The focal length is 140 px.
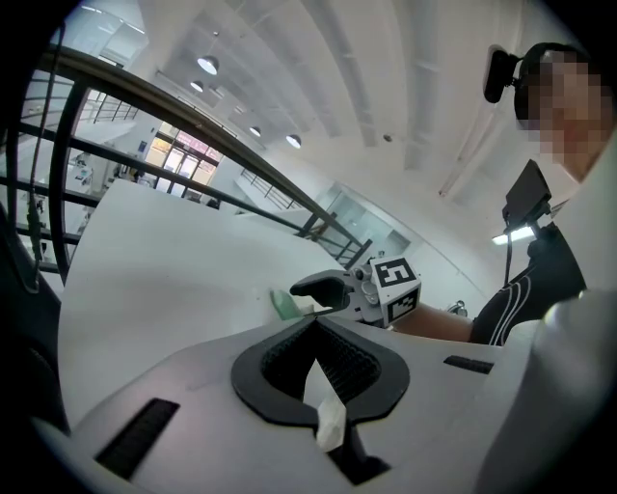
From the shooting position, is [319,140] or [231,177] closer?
[319,140]

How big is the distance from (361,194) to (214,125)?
15.303 feet

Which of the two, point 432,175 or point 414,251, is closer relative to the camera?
point 432,175

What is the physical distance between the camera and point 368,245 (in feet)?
13.764

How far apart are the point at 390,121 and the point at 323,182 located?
3.039m

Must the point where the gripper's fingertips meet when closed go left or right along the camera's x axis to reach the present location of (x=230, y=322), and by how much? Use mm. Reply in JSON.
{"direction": "left", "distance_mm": 143}

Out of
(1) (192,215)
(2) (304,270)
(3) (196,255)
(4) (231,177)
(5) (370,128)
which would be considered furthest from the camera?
(4) (231,177)

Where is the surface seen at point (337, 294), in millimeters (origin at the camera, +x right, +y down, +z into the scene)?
(49, 95, 267)

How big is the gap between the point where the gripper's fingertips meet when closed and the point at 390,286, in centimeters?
12.5

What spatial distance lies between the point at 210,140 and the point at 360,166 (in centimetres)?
517.4

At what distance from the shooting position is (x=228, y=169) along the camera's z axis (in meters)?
6.601

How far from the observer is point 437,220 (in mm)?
3290

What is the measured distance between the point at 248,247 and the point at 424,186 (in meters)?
4.989

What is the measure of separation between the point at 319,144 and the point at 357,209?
3283mm

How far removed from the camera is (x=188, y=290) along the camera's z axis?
0.194 metres

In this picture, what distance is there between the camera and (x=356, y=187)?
4561 mm

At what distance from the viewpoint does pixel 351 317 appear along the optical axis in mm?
199

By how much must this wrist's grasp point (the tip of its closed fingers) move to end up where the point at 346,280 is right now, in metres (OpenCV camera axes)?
(0.053, 0.009, 0.140)

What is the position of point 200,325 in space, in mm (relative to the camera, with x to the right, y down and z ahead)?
(-164, 118, 165)

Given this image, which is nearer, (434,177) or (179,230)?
(179,230)

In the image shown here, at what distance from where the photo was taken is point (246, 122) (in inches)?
205.10

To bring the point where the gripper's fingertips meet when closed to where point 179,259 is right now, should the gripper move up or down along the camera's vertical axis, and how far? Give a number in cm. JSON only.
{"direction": "up", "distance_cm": 2.6}

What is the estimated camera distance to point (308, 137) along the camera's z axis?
5677 mm

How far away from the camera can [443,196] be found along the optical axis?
10.443 feet

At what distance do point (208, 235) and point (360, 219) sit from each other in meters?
6.455

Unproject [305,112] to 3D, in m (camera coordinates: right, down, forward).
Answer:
(-0.263, -4.783, 4.153)

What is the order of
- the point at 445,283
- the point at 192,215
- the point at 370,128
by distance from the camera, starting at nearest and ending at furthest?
1. the point at 192,215
2. the point at 445,283
3. the point at 370,128
